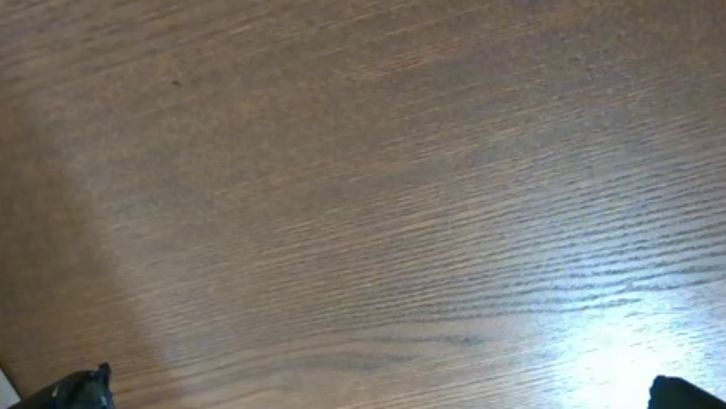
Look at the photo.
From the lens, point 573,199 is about 24.7 centimetres away.
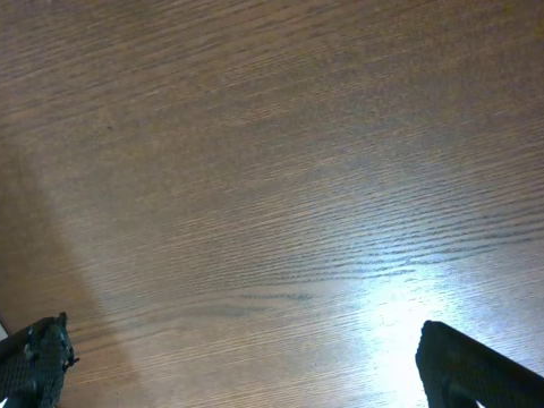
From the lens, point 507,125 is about 24.5 centimetres away.
